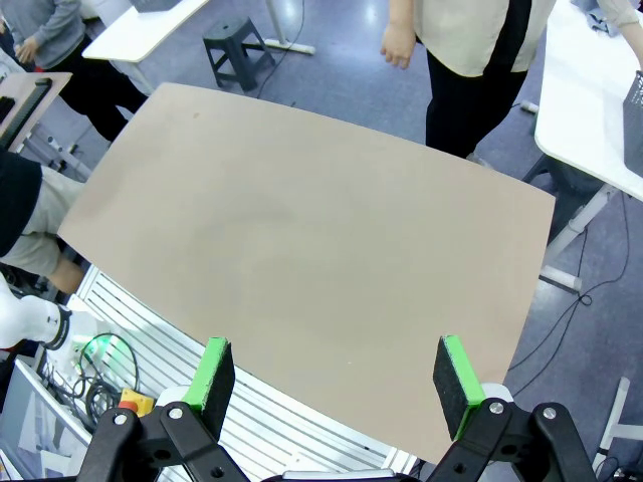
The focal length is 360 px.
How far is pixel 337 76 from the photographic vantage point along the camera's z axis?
7.010 ft

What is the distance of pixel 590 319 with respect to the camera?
52.47 inches

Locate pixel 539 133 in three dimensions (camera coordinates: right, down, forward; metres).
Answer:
(0.531, -0.285, 0.759)

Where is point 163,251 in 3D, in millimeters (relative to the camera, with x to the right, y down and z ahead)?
(-373, 7, 792)

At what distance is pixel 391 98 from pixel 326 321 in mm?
1711

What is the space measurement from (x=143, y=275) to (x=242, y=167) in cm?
35.0

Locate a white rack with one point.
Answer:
(192, 372)

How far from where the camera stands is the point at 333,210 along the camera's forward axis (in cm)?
75.7

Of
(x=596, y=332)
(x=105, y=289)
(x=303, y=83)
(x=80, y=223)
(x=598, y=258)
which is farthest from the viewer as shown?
(x=303, y=83)

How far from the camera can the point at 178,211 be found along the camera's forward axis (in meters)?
0.828

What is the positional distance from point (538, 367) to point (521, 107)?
57.49 inches

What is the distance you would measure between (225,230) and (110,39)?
135.9 cm

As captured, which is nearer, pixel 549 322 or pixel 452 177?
pixel 452 177

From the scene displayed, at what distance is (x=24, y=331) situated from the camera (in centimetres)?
62.1

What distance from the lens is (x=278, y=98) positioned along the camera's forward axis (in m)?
2.147

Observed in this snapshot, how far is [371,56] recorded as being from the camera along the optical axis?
2.167 meters

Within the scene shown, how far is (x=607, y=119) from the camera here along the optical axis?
738 millimetres

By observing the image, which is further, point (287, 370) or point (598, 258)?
point (598, 258)

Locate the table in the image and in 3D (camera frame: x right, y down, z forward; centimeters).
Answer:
(301, 232), at (-4.5, -3.3, 75.0)
